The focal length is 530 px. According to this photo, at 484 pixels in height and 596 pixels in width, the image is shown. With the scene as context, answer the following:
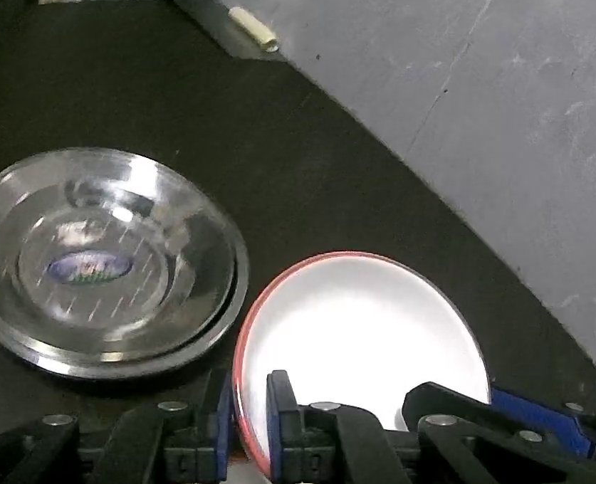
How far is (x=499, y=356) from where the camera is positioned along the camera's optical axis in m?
0.394

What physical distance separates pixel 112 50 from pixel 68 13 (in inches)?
4.30

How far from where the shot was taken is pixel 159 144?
43.0cm

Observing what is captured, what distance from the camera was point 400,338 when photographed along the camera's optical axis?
0.185m

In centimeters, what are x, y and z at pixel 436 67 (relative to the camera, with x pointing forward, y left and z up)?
(49.8, -14.0, 17.3)

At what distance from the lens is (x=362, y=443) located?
9.0 cm

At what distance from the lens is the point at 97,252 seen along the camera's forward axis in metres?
0.316

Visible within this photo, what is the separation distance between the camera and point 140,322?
0.946ft

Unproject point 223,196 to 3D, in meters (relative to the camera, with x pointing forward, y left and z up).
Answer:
(0.411, 0.058, 0.036)

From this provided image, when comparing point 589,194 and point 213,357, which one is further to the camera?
point 589,194

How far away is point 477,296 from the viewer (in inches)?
17.24

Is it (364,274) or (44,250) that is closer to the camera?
(364,274)

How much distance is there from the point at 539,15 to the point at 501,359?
0.296 meters

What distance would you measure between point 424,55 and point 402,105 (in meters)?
0.061

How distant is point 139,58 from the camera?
0.525m

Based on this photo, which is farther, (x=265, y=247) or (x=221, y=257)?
(x=265, y=247)

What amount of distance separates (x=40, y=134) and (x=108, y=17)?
265 millimetres

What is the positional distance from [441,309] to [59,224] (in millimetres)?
244

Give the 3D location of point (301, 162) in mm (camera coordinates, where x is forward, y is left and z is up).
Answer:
(485, -4, 73)

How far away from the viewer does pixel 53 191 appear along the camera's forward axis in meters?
0.317

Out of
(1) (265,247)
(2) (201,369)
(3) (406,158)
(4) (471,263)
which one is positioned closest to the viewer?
(2) (201,369)

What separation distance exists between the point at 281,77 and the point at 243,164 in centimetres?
19.4

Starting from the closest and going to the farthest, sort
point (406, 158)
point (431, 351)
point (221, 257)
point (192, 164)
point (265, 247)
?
1. point (431, 351)
2. point (221, 257)
3. point (265, 247)
4. point (192, 164)
5. point (406, 158)
